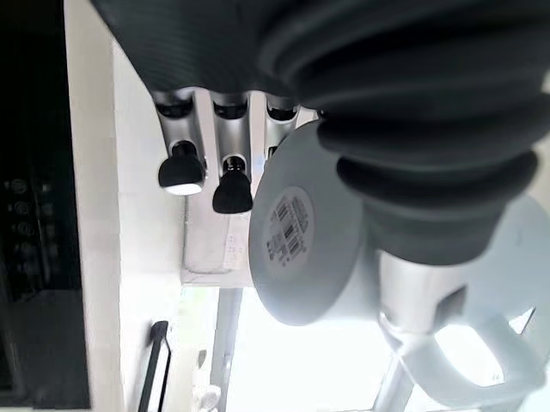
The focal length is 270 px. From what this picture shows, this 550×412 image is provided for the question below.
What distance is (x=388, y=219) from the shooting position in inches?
2.79

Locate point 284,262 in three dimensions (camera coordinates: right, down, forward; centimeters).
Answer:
(0.1, 1.6, 10.2)

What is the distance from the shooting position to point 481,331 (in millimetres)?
95

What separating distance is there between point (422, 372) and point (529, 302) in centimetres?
4.8

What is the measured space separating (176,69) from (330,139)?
55mm

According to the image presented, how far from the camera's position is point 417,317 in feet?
0.259

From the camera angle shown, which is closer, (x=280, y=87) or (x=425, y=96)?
(x=425, y=96)

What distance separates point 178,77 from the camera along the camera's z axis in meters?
0.089

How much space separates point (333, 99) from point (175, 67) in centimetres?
5.4

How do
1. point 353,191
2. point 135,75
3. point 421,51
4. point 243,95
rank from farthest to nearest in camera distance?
point 135,75, point 243,95, point 353,191, point 421,51

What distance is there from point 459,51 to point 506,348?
99 mm

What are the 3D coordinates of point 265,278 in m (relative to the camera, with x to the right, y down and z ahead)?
(-0.006, 0.024, 0.110)

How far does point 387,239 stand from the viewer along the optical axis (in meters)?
0.074

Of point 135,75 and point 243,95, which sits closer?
point 243,95

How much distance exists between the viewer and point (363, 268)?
0.262ft

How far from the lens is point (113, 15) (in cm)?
6.8

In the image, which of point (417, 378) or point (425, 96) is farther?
point (417, 378)

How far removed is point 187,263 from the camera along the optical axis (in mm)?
875

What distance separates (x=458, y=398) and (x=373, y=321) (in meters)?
0.040

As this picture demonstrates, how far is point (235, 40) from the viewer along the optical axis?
0.229ft

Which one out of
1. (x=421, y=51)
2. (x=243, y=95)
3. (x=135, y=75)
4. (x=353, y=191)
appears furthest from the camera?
(x=135, y=75)

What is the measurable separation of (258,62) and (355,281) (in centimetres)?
6.9

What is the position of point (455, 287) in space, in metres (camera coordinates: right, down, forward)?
(0.047, 0.018, 0.073)
